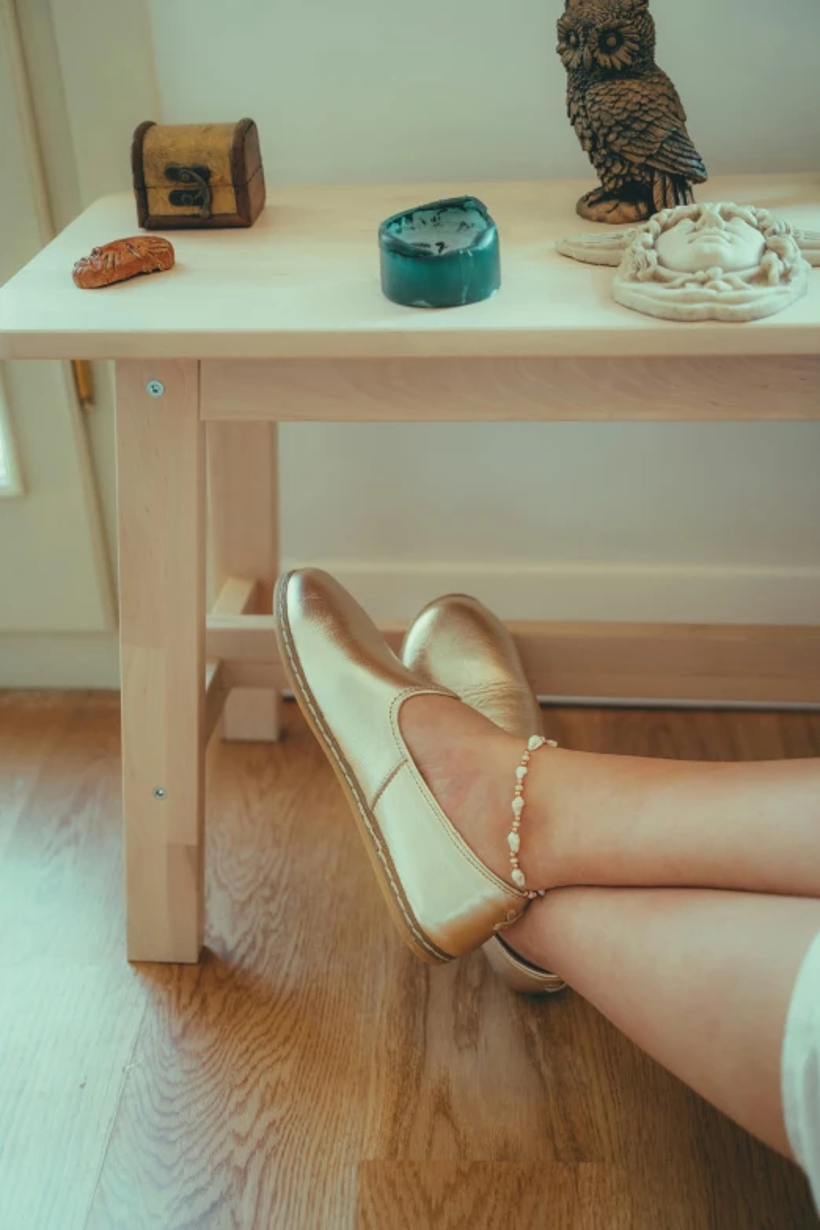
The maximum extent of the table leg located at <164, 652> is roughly 382 mm.
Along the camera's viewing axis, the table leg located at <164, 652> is 1133 mm out.
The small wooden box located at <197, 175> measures 82 mm across.
